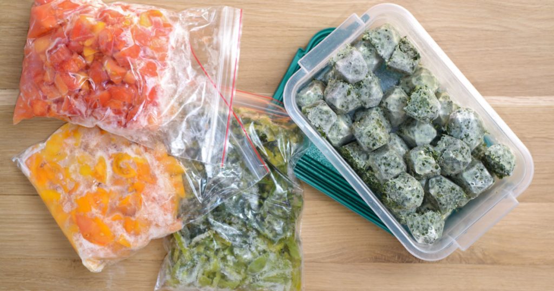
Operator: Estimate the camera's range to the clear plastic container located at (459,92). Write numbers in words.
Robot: Five hundred forty-seven millimetres.
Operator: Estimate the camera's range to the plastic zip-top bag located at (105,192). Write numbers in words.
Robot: Five hundred thirty-three millimetres.
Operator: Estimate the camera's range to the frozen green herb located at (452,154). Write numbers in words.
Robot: Five hundred fourteen millimetres.
